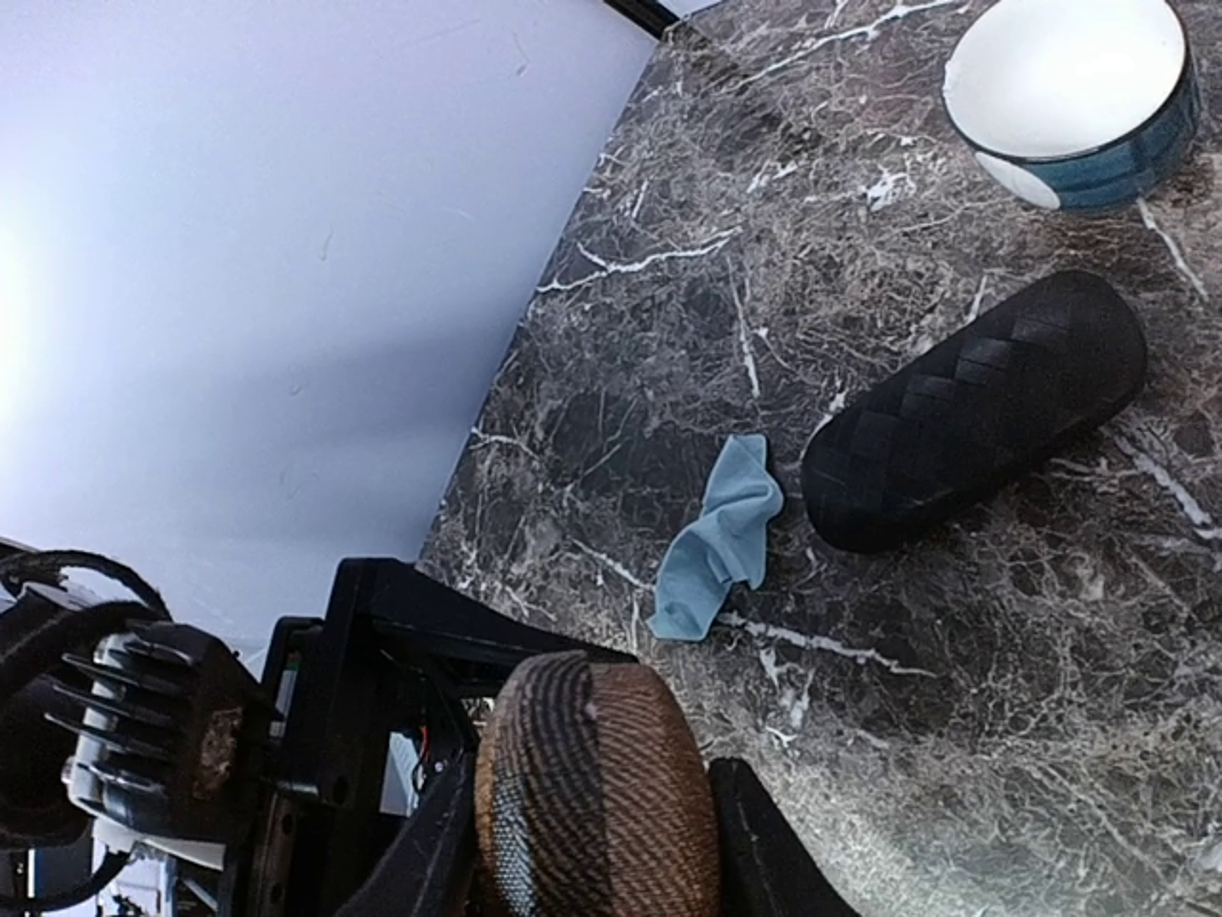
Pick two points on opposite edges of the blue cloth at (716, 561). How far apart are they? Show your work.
Actual span ≈ 9.9 cm
Edges: (675, 639), (766, 470)
Span in the image = sqrt((766 - 675)^2 + (639 - 470)^2) = 192 px
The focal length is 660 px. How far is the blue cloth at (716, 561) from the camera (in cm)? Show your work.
Distance from the camera = focal length * actual span / span in the image = 660 * 9.9 / 192 = 34.0 cm
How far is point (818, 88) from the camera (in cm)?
39.3
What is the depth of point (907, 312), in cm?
29.1
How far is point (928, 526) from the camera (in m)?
0.236
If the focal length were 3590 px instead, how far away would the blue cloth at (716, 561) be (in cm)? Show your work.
Distance from the camera = focal length * actual span / span in the image = 3590 * 9.9 / 192 = 185.1 cm
